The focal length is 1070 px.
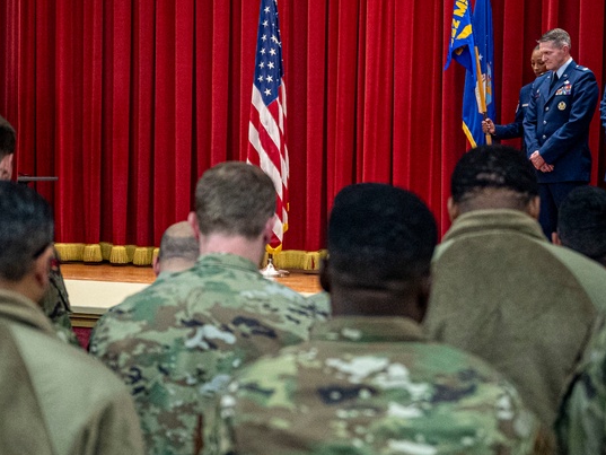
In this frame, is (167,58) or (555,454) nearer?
(555,454)

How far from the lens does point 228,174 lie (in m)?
2.17

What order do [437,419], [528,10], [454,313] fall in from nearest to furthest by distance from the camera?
[437,419] < [454,313] < [528,10]

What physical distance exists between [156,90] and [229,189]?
639 centimetres

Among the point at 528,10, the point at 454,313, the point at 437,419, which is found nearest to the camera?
the point at 437,419

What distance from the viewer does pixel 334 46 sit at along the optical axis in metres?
7.95

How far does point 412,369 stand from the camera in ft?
4.44

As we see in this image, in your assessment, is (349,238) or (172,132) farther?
(172,132)

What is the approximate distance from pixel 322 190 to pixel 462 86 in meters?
1.33

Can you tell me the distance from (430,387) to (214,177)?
3.14ft

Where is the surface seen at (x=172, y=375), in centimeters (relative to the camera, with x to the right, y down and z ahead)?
(-23, 26, 189)

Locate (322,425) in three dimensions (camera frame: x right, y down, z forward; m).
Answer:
(0.02, 0.25, 1.33)

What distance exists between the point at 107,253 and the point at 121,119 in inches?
42.1

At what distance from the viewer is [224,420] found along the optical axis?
137 centimetres

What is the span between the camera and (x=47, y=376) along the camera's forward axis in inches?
55.2

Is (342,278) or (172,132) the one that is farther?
(172,132)

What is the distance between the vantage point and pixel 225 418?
4.50 ft

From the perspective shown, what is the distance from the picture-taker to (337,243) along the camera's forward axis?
4.75 feet

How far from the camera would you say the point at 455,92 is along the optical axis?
25.0ft

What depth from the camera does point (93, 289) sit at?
6.40m

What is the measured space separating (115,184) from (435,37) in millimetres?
2728

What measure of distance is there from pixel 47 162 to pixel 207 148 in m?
1.33

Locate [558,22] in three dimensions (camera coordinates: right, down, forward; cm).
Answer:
(171, -138, 731)
